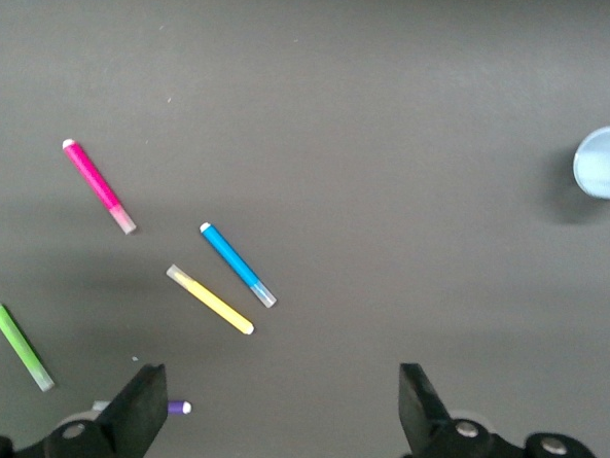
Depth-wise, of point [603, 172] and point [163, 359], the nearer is point [603, 172].
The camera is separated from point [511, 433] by 21 inches.
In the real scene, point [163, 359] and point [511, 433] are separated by 19 inches, point to point.
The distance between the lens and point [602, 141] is 18 inches.
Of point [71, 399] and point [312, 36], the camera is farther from point [71, 399].
